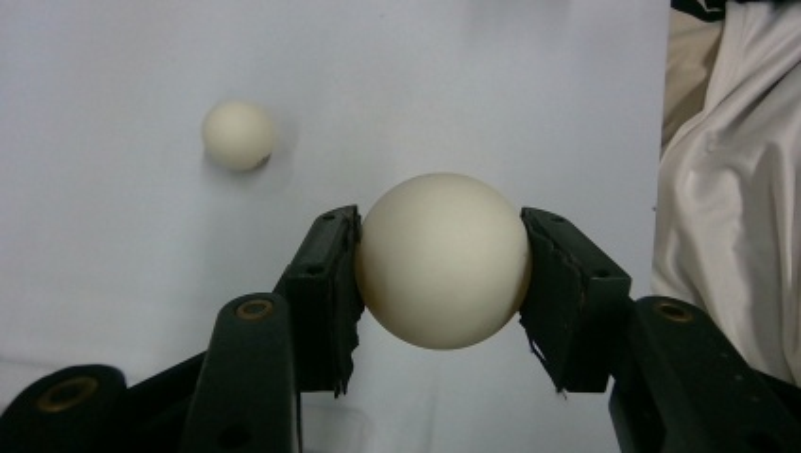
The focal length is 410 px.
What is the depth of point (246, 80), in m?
0.267
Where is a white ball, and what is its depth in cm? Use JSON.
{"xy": [443, 257], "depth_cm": 7.3}
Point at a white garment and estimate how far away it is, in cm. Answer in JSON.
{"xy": [726, 250], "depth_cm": 28.2}
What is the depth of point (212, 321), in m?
0.247
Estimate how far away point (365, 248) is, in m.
0.081
